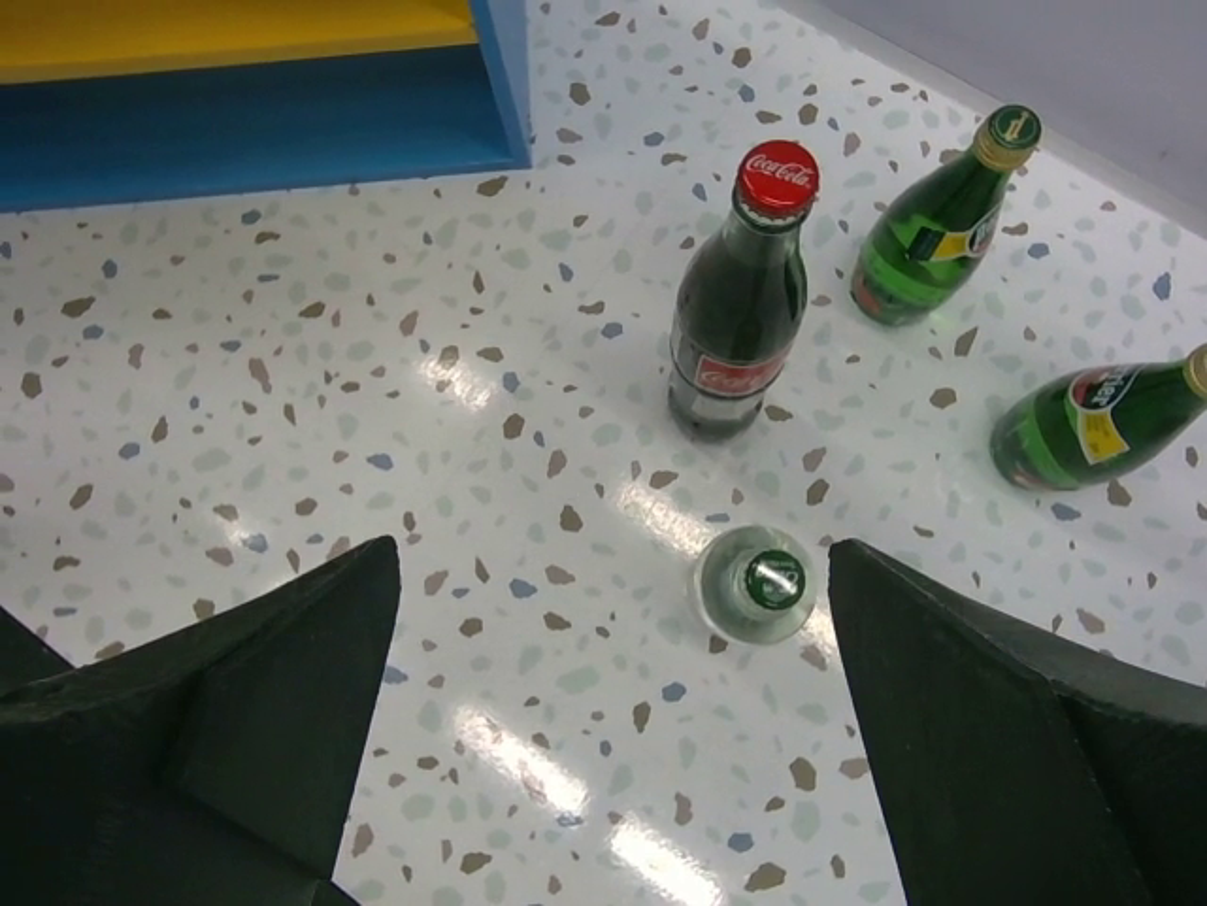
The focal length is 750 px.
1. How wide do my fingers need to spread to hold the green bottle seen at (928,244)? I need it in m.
0.055 m or so.
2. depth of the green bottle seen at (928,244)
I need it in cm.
Estimated at 42.4 cm.
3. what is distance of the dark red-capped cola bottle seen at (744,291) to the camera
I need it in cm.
About 30.4 cm.
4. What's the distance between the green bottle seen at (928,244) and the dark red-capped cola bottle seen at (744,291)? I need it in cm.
My estimate is 18.3 cm.
